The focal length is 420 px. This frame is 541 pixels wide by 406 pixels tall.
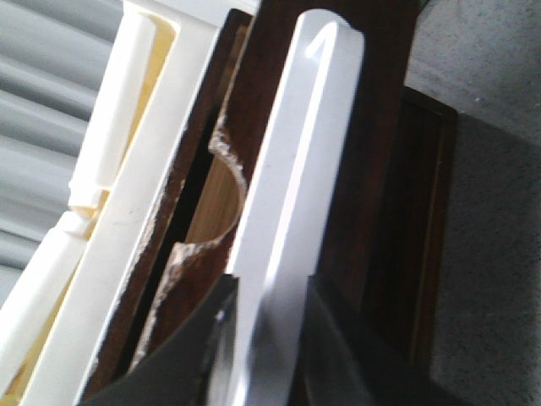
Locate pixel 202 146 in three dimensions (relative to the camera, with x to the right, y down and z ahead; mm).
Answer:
(-46, -26, 279)

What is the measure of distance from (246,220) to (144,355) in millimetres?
79

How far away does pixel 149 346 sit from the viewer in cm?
7.7

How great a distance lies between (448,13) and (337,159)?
15.50 inches

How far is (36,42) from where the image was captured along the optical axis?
0.857 meters

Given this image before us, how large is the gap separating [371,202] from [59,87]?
0.820 metres

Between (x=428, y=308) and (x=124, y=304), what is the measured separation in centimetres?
20.2

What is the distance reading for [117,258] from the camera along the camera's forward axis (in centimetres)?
25.3

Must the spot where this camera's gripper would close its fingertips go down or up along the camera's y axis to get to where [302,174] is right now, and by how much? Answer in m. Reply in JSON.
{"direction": "up", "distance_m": 0.037}

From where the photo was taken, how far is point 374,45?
188 mm

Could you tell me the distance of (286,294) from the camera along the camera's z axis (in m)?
0.118

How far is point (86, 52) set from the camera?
2.900 feet

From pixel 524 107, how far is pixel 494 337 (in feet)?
0.516

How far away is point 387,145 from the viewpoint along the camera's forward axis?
174 mm

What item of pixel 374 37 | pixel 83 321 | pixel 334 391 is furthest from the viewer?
pixel 83 321

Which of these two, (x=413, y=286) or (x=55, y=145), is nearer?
(x=413, y=286)

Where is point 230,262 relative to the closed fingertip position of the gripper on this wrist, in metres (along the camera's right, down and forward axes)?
(-0.014, -0.006, 0.030)

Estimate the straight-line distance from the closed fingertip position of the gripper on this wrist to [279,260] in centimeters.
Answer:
1.3

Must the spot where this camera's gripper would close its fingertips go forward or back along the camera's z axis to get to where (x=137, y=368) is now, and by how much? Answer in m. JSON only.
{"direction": "back", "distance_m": 0.044}

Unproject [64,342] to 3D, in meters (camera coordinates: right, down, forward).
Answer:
(-0.115, 0.087, 0.235)

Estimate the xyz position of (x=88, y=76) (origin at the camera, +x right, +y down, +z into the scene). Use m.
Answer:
(-0.385, -0.231, 0.887)

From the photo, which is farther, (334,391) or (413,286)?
(413,286)

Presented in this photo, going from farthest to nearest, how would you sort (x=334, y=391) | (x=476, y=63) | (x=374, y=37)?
(x=476, y=63)
(x=374, y=37)
(x=334, y=391)

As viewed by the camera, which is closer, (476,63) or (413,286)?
(413,286)

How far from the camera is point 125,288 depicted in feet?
0.800

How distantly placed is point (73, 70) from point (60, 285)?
0.759m

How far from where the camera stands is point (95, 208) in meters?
0.261
